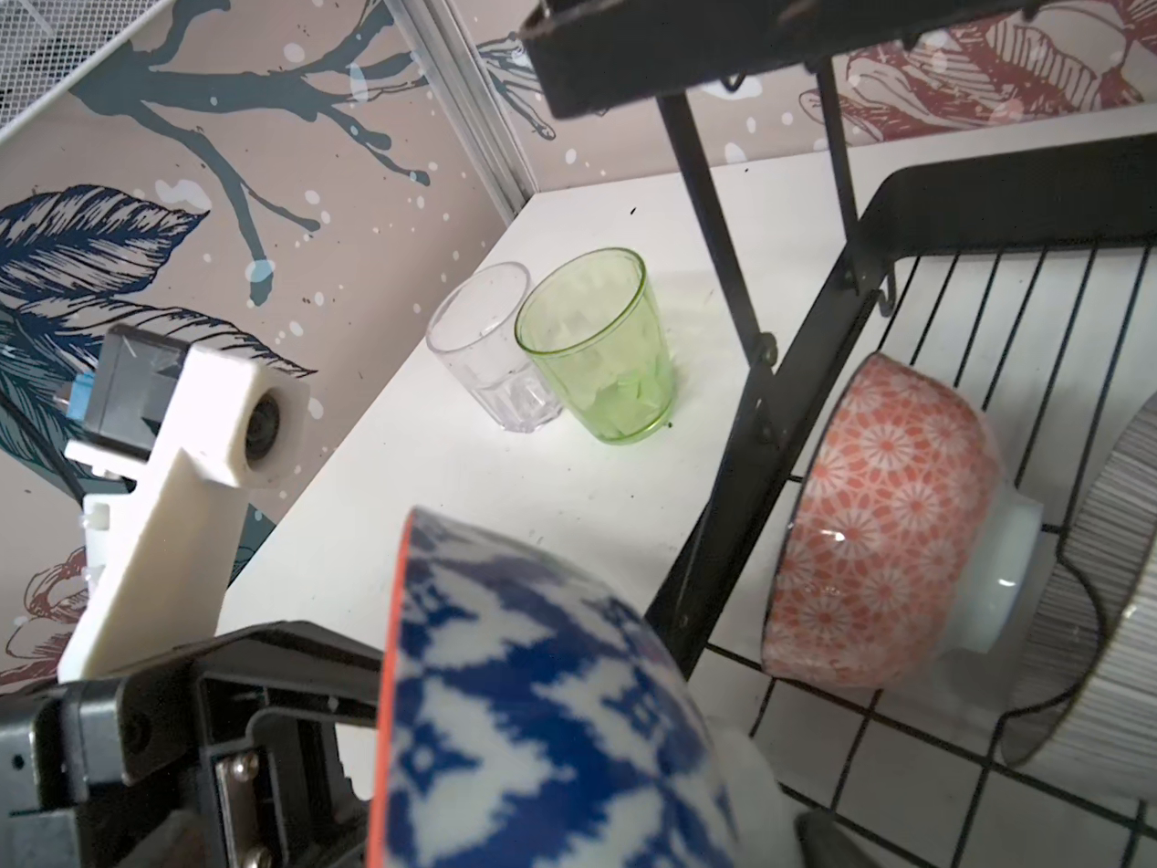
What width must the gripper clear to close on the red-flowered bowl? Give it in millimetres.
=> Maybe 67 mm.
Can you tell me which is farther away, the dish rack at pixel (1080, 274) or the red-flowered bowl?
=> The dish rack, by depth.
